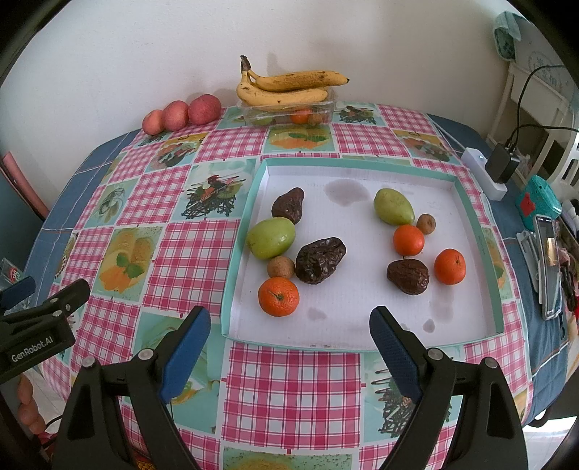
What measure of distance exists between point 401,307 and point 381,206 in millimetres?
111

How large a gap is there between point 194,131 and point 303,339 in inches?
18.72

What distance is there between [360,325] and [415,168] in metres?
0.226

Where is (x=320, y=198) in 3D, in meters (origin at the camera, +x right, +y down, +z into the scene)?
(0.041, -0.064, 0.276)

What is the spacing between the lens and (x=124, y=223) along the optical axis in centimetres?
29.3

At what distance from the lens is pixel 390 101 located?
0.422 meters

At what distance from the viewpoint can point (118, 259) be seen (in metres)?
0.259

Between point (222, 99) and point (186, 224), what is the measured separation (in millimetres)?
395

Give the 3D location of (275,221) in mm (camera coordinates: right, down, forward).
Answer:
(-13, -27, 220)

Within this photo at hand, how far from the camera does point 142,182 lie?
1.125ft

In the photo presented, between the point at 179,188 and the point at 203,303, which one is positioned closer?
the point at 203,303

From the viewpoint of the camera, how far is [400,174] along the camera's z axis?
0.273 metres

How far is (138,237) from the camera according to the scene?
0.275 meters

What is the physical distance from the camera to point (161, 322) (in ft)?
0.687

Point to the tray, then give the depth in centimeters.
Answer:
(362, 165), 27.5 centimeters

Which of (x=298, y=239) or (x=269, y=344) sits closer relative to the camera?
(x=269, y=344)

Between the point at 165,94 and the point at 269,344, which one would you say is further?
the point at 165,94

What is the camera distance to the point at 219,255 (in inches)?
9.82
